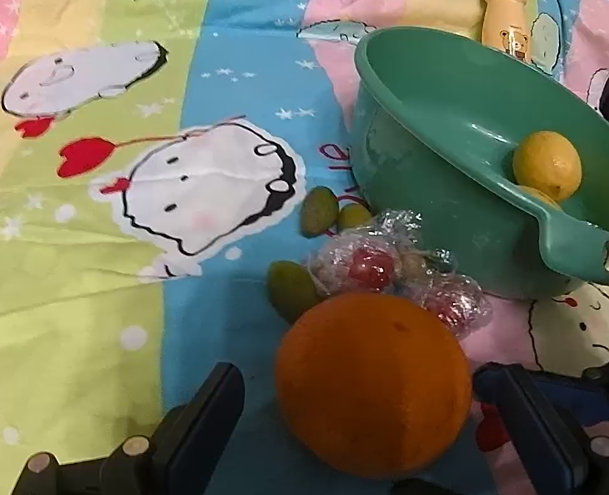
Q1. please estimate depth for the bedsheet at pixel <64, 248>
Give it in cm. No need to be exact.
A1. 16

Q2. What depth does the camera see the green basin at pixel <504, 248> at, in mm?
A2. 139

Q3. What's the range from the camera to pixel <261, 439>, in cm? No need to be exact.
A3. 12

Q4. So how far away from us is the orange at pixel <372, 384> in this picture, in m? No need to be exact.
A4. 0.10

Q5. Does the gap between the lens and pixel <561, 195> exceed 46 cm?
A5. No.

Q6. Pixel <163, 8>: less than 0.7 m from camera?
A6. Yes.

